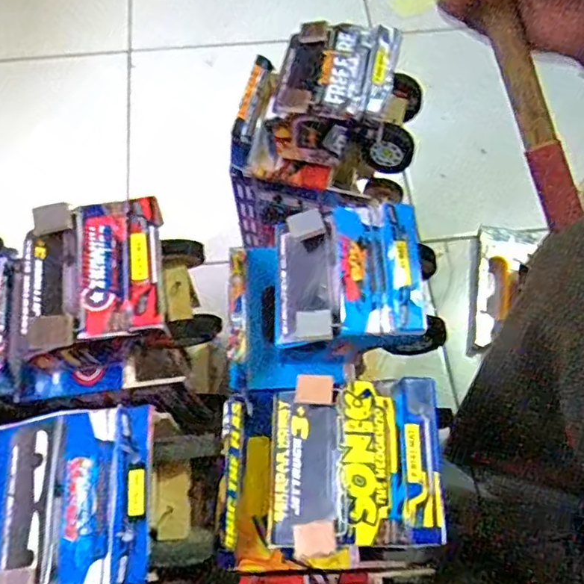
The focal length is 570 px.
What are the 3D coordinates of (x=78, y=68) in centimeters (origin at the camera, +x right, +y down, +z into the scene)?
(-32.8, -34.6, 90.5)

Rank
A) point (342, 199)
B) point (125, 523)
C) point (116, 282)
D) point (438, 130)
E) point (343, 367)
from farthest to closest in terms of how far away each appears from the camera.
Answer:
point (438, 130)
point (342, 199)
point (343, 367)
point (116, 282)
point (125, 523)

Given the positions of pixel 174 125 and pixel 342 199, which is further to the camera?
pixel 174 125

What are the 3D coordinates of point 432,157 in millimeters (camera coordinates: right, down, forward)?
(213, -203, 842)

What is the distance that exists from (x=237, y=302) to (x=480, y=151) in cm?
54.1

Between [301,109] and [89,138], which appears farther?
[89,138]

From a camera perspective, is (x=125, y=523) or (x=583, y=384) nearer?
(x=125, y=523)

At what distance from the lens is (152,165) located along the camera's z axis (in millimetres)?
864

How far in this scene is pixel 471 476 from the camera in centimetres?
62.8

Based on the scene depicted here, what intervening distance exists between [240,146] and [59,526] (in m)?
0.336

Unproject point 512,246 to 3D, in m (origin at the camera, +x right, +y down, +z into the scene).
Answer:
(0.298, -0.062, 0.745)

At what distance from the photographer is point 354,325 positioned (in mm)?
384

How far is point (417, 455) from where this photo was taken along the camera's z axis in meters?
0.344

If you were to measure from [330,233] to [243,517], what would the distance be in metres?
0.216

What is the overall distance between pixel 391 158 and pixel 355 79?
7.4 cm

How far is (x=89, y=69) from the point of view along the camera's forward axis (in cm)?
90.2

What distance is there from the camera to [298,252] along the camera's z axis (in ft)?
1.368

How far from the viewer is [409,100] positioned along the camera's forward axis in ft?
1.694

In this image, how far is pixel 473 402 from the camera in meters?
0.608

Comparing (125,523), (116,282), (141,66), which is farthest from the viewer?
(141,66)

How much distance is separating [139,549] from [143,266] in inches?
6.93

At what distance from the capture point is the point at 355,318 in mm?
385

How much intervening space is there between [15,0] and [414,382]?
1.142 meters
